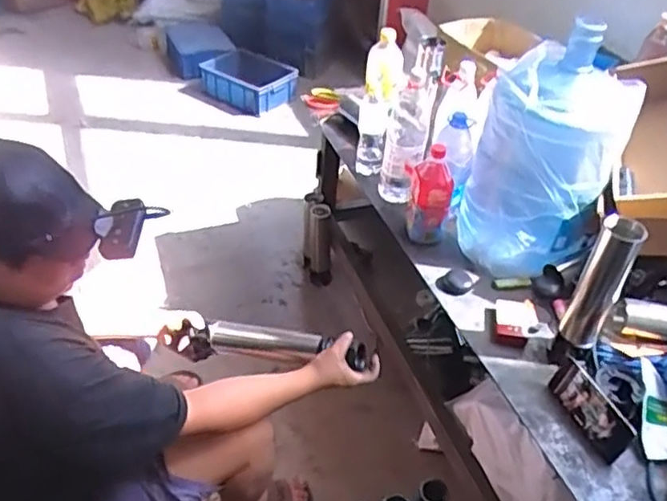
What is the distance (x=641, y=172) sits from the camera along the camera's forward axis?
137.9 cm

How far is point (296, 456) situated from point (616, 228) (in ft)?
3.324

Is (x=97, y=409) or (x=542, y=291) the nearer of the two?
(x=97, y=409)

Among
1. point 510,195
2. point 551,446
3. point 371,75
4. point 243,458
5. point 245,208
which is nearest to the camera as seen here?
point 551,446

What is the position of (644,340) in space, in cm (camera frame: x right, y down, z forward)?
(55.7, 16.0, 113.3)

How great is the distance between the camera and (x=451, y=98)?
1433mm

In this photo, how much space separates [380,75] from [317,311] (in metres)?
0.809

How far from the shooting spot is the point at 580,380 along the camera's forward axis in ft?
3.452

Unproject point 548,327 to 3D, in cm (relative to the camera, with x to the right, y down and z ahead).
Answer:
(41.1, 14.6, 121.1)

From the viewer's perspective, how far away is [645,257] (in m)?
1.165

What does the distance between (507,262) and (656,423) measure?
0.416 metres

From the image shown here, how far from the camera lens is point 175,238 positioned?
2267 millimetres

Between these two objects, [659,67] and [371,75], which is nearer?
[659,67]

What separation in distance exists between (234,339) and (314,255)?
3.085 ft

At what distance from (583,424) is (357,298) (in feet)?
3.573

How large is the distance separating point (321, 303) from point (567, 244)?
1013mm

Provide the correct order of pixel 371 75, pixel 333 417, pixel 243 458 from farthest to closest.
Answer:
pixel 371 75 → pixel 333 417 → pixel 243 458

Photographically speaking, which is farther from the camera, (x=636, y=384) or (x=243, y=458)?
(x=243, y=458)

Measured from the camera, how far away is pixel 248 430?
110.3cm

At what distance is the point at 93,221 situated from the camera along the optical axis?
2.838 feet

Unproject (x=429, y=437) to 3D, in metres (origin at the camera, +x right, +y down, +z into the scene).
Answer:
(0.259, 0.504, 1.715)

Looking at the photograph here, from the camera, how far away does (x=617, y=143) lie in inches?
46.91

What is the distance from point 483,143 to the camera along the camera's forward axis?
1277mm
